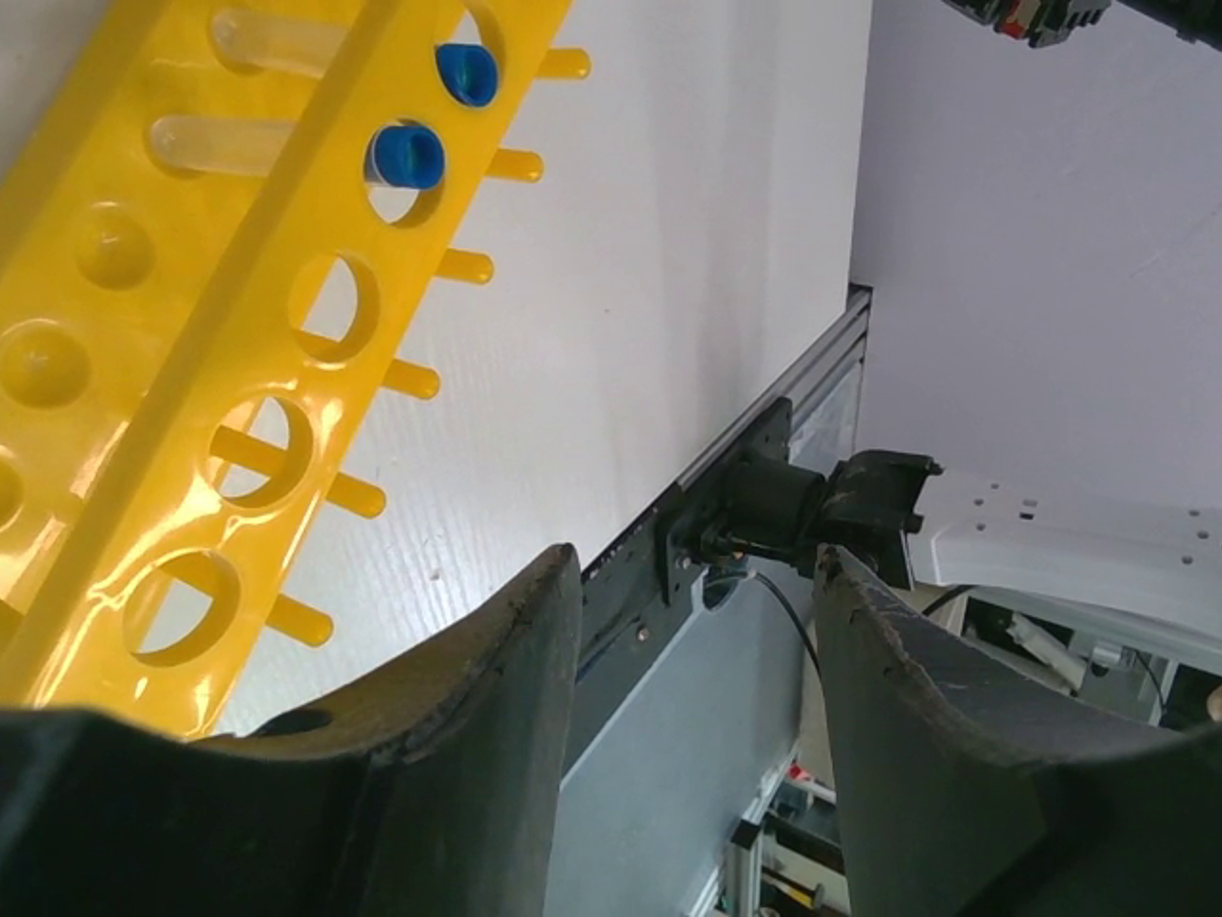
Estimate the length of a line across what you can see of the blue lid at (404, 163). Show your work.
Physical size ≈ 1.2 cm
Edge pixels: (404, 125), (404, 186)
Size in the image = 186 - 125 = 61 px
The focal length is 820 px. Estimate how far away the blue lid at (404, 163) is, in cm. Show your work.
Distance from the camera = focal length * physical size / size in the image = 820 * 1.2 / 61 = 16.1 cm
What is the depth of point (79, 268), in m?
0.189
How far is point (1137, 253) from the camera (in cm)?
68.2
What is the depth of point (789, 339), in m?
0.652
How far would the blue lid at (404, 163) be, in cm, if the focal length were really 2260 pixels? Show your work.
Distance from the camera = focal length * physical size / size in the image = 2260 * 1.2 / 61 = 44.5 cm
